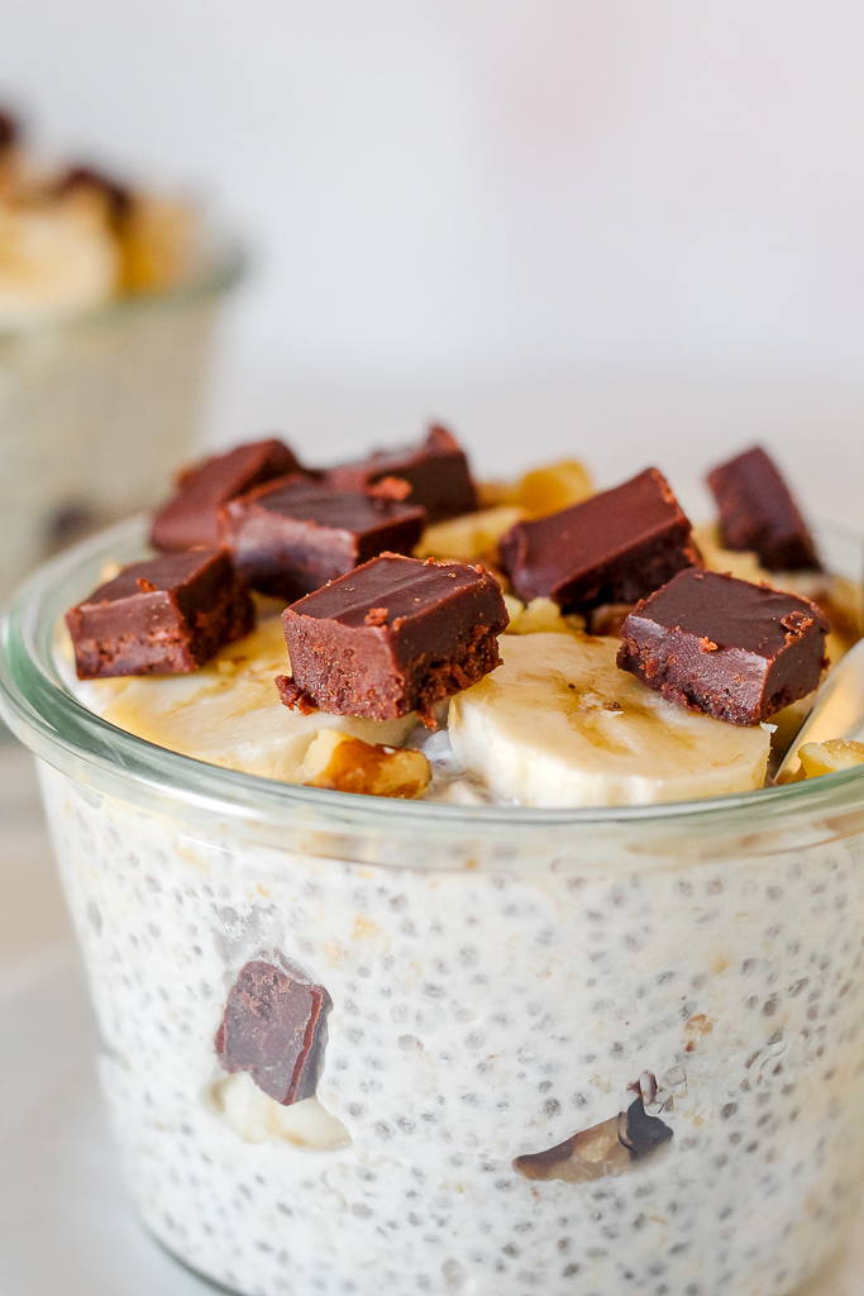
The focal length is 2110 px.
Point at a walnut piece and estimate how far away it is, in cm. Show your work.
Position in the image: (363, 767)
Opposite edges: (305, 757), (430, 777)
Apparent size = √((430 - 305)² + (777 - 757)²) = 127 px
Real size ≈ 1.2 cm
Distance = focal length · real size / apparent size = 2110 · 1.2 / 127 = 19.9 cm
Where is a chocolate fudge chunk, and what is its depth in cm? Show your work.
Position in the image: (391, 639)
Opposite edges: (277, 679), (502, 605)
Apparent size = √((502 - 277)² + (679 - 605)²) = 237 px
Real size ≈ 2.3 cm
Distance = focal length · real size / apparent size = 2110 · 2.3 / 237 = 20.5 cm
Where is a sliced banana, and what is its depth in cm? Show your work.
Position in the image: (232, 710)
Opposite edges: (79, 695), (411, 729)
Apparent size = √((411 - 79)² + (729 - 695)²) = 334 px
Real size ≈ 3.4 cm
Distance = focal length · real size / apparent size = 2110 · 3.4 / 334 = 21.5 cm
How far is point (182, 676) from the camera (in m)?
0.23
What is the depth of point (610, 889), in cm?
19.6
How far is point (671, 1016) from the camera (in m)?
0.20
